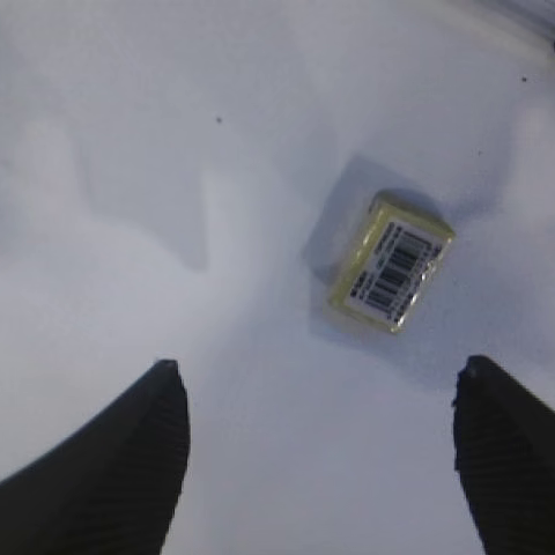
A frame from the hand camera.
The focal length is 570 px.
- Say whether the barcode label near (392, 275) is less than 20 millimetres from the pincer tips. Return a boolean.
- false
